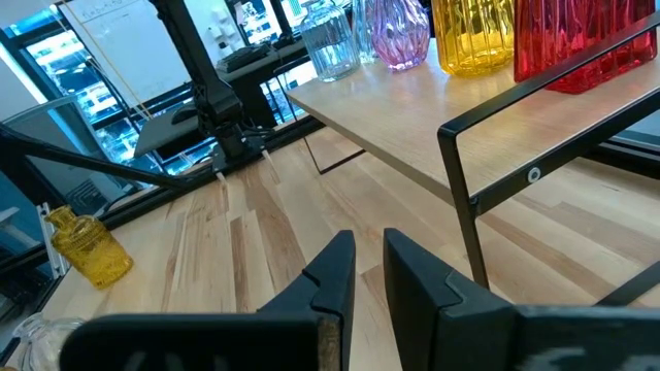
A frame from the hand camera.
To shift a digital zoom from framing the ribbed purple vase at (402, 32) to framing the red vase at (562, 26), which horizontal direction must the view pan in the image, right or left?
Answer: right
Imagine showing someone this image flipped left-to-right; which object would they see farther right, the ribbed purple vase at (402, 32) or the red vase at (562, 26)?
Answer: the ribbed purple vase
